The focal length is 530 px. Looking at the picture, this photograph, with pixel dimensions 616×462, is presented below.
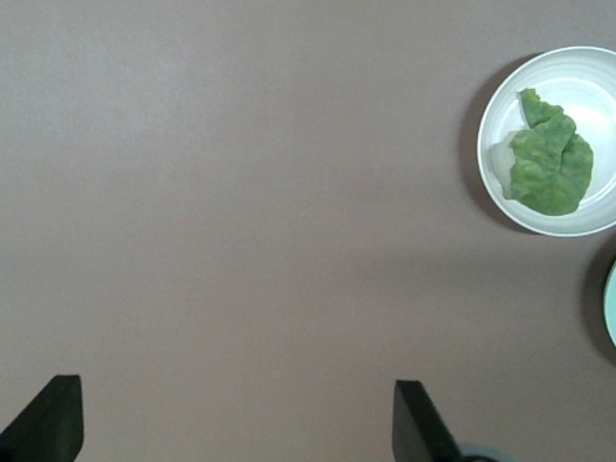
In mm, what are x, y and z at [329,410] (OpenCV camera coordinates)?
(25, 213, 642)

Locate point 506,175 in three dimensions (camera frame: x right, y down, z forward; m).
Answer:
(0.213, -0.060, 0.583)

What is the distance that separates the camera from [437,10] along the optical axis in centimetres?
56.0

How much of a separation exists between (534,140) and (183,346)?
45.2 cm

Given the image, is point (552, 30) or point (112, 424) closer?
point (552, 30)

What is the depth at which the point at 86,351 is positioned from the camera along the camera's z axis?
0.620 metres

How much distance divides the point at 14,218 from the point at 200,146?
9.18 inches

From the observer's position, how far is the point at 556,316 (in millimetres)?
628

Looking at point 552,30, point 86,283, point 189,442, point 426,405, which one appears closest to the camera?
point 426,405

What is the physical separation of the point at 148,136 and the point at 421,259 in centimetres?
33.7

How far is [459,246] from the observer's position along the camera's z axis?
0.609m

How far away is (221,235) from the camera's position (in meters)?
0.599

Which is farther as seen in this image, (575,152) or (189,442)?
(189,442)

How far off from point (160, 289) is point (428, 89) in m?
0.375

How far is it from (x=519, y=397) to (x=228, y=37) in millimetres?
529

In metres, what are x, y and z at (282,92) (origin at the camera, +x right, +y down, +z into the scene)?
(-0.029, -0.151, 0.571)

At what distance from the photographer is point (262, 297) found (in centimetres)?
61.3

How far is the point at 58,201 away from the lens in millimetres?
586

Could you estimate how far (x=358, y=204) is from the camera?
1.958ft

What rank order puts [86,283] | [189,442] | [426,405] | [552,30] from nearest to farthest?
[426,405]
[552,30]
[86,283]
[189,442]

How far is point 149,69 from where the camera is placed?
56.2 cm

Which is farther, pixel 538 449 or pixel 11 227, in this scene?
pixel 538 449

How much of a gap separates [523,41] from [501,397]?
403mm
